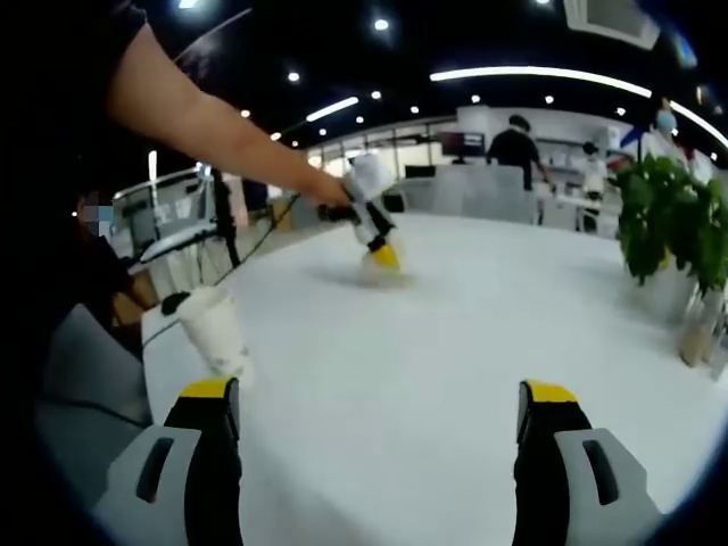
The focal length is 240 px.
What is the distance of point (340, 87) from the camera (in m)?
3.226

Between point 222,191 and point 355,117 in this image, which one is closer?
point 222,191

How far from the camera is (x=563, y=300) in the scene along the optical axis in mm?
333

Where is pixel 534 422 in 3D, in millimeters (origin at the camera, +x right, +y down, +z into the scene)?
(57, 53, 61)

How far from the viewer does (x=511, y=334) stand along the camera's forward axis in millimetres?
284

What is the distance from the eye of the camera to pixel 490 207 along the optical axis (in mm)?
995

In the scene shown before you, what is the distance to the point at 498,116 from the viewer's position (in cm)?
364.4

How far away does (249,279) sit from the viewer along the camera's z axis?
578 millimetres

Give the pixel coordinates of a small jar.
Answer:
[694,324]

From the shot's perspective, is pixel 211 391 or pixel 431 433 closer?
pixel 211 391

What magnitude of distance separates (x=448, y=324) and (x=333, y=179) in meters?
0.294

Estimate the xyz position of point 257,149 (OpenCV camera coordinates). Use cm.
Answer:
(-17.0, -18.2, 28.0)

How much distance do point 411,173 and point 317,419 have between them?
555.2 cm

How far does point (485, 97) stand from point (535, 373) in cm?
551.0

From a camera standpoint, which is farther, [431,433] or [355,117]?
[355,117]

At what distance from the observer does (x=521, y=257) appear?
538 mm

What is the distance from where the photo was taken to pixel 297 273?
578mm

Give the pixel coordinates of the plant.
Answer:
(671, 228)

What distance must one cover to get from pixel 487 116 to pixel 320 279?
5.225m
